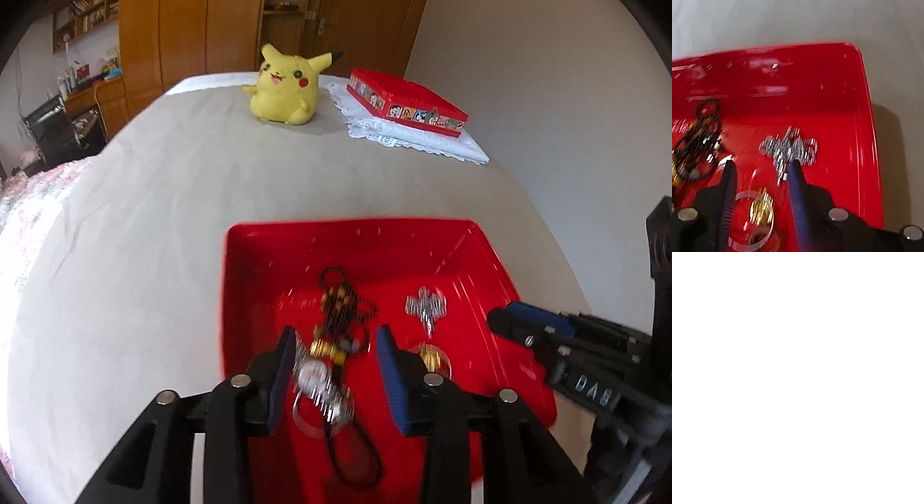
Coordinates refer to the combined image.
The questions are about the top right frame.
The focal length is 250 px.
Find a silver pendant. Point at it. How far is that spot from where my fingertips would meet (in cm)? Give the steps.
Where the fingertips would meet: pixel (763, 176), depth ≈ 12.9 cm
Silver pendant: pixel (789, 148), depth ≈ 21.5 cm
Forward = object depth − fingertip depth = 21.5 − 12.9 = 8.6 cm
Right of the fingertips ≈ 2.3 cm
Down from the fingertips ≈ -0.1 cm
Total distance = √(forward² + right² + down²) = √(8.6² + 2.3² + (-0.1)²) = 8.9 cm
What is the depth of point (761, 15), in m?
0.330
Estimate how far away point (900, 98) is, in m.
0.220
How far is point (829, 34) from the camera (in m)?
0.284
